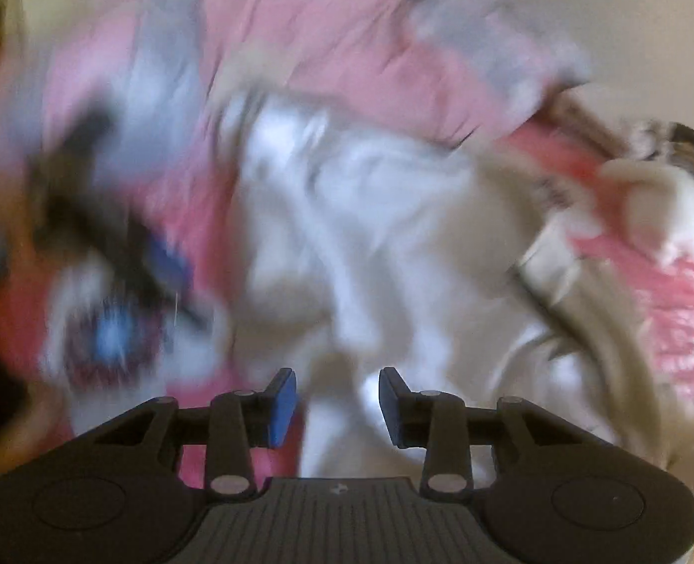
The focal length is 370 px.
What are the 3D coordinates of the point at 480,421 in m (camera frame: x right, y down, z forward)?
(0.033, 0.034, 0.082)

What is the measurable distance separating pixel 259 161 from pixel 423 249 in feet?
0.761

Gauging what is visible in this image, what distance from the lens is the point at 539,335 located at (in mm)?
283

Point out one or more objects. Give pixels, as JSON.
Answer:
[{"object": "folded white garment", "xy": [667, 215]}]

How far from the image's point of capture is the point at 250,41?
19.92 inches

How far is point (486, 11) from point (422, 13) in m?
0.163

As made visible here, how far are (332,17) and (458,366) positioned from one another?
0.680 meters

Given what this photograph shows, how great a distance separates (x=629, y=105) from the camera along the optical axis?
623 mm

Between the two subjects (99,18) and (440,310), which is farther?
(99,18)

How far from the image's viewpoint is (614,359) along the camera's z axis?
248 mm

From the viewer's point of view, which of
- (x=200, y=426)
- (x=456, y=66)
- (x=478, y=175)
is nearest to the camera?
(x=200, y=426)

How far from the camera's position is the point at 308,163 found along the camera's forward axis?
0.457 meters

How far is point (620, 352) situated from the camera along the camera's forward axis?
0.250m

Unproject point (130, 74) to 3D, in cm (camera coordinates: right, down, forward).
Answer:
(-32.7, -31.7, 43.0)

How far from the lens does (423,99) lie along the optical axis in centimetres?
59.3

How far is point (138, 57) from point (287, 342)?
19.72 inches

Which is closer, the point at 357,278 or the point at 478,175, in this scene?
the point at 357,278

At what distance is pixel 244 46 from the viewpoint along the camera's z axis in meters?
0.502
